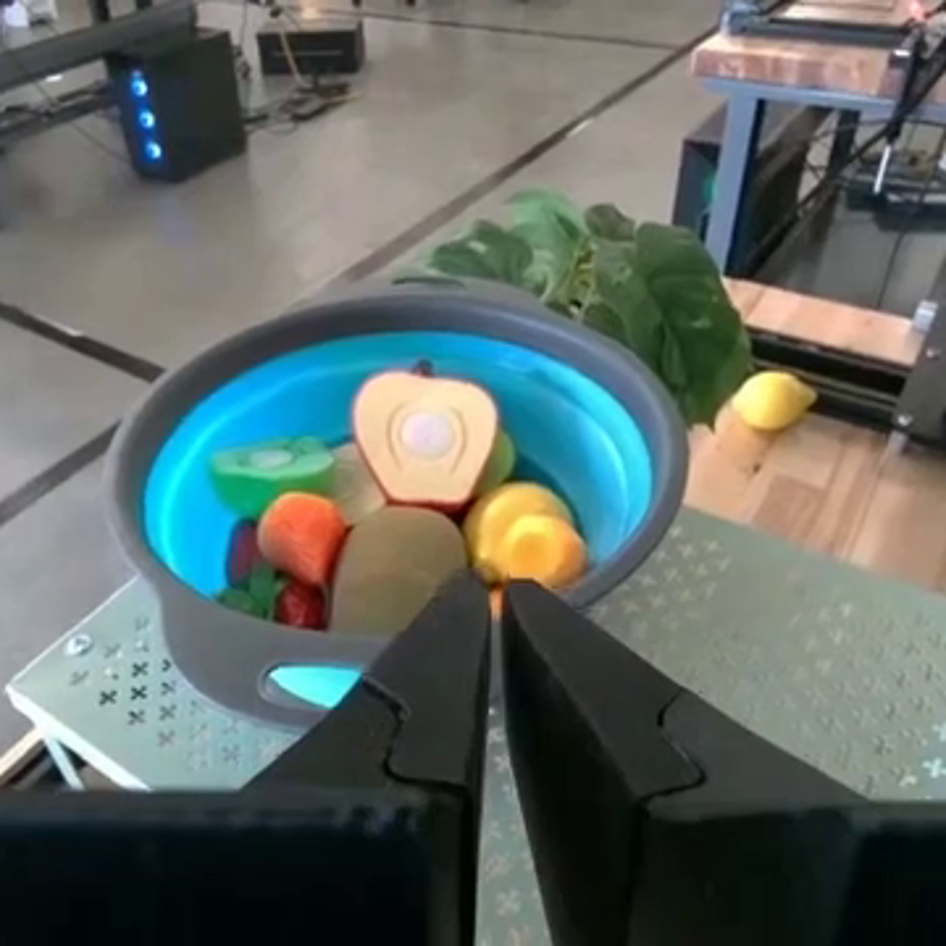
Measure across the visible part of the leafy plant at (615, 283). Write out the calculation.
Actual size ≈ 14.5 cm
Endpoints: (513, 222), (750, 364)
Apparent size = √((750 - 513)² + (364 - 222)²) = 276 px
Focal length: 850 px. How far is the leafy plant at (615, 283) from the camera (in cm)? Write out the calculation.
Distance = focal length · actual size / apparent size = 850 · 14.5 / 276 = 44.7 cm
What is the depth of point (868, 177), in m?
2.534
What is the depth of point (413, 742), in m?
0.065
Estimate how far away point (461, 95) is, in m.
4.206
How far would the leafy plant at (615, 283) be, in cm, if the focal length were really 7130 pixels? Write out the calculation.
Distance = focal length · actual size / apparent size = 7130 · 14.5 / 276 = 374.6 cm
